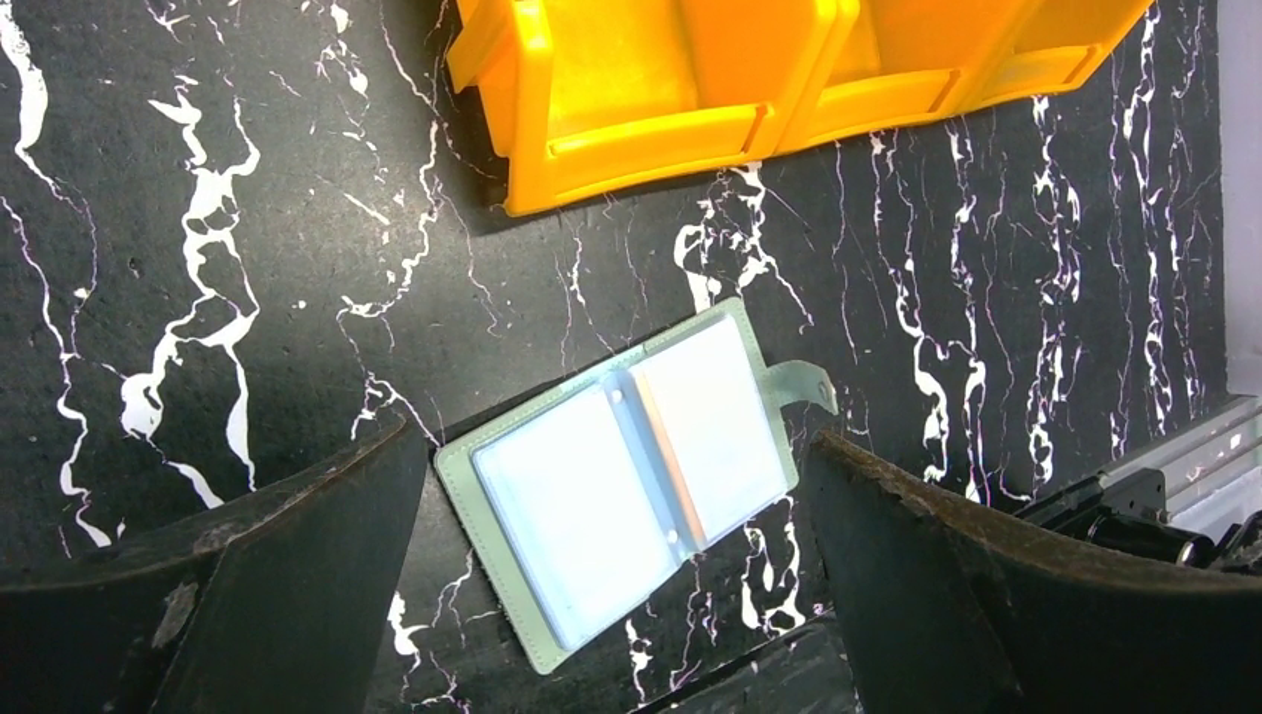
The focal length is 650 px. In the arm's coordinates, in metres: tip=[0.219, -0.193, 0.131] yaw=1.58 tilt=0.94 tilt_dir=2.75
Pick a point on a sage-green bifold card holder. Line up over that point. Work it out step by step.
Sage-green bifold card holder: at (628, 467)
Spot straight below the gripper: (473, 398)
Offset right in the picture ≈ 0.064 m
Offset up in the picture ≈ -0.032 m
Picture right, in the arm's axes = (cos(yaw), sin(yaw)) = (cos(1.58), sin(1.58)) = (-0.009, 1.000)
Picture up, in the arm's axes = (-sin(yaw), cos(yaw)) = (-1.000, -0.009)
Move = offset right * picture right + offset up * picture up = 0.064 * (-0.009, 1.000) + (-0.032) * (-1.000, -0.009) = (0.031, 0.064) m
New position = tip + move = (0.219, -0.193) + (0.031, 0.064) = (0.250, -0.129) m
Length of the move = sqrt(0.031^2 + 0.064^2) = 0.071 m
Already lined up (within 0.02 m)? 0.071 >= 0.02, so no
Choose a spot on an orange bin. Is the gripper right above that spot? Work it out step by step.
Orange bin: at (642, 89)
Spot straight below the gripper: (473, 398)
Offset right in the picture ≈ 0.071 m
Offset up in the picture ≈ 0.129 m
Picture right, in the arm's axes = (cos(yaw), sin(yaw)) = (cos(1.58), sin(1.58)) = (-0.009, 1.000)
Picture up, in the arm's axes = (-sin(yaw), cos(yaw)) = (-1.000, -0.009)
Move = offset right * picture right + offset up * picture up = 0.071 * (-0.009, 1.000) + 0.129 * (-1.000, -0.009) = (-0.130, 0.070) m
New position = tip + move = (0.219, -0.193) + (-0.130, 0.070) = (0.089, -0.123) m
Length of the move = sqrt((-0.130)^2 + 0.070^2) = 0.148 m
Lined up (within 0.02 m)? 0.148 >= 0.02, so no
